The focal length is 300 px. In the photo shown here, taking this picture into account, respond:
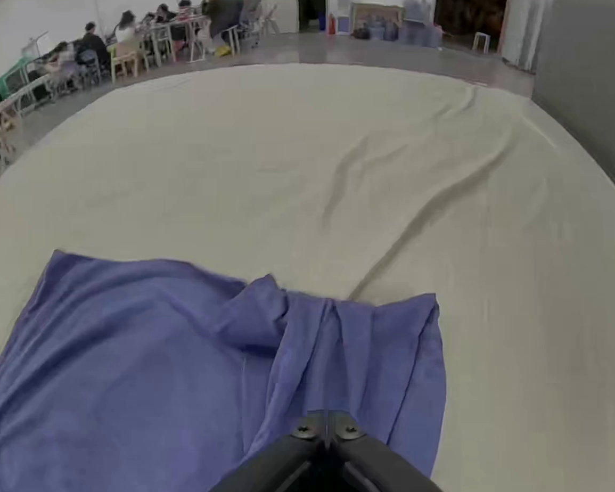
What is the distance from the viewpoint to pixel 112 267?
0.345 metres

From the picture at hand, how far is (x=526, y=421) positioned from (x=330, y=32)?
22.859ft

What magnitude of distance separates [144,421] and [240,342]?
0.389ft

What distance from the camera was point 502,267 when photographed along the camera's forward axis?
31.8 cm

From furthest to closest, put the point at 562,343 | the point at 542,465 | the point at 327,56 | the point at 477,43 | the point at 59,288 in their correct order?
the point at 477,43 > the point at 327,56 > the point at 59,288 > the point at 562,343 > the point at 542,465

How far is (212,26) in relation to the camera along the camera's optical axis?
3.613 meters

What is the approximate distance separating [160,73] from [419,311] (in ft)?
16.646

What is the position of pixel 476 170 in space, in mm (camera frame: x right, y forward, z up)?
(295, 474, 142)

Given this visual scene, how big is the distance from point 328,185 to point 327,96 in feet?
1.418

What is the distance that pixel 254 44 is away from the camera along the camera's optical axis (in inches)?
182.40

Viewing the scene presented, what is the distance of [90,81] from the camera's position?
14.876 feet

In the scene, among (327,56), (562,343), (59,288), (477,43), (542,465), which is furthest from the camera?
(477,43)

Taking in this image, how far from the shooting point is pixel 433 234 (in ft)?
1.188

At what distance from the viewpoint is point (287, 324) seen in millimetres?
261

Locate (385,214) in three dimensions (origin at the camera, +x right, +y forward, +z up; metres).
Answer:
(0.103, 0.391, 0.043)

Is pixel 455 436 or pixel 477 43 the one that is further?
pixel 477 43

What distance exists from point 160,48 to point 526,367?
19.854 feet

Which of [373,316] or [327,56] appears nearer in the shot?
[373,316]

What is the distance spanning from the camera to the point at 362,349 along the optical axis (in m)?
0.247

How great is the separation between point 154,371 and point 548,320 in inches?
16.53

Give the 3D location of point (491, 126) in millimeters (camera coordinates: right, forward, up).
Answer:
(447, 627, 308)

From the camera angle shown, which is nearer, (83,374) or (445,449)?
(445,449)

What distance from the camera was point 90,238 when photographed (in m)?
0.399
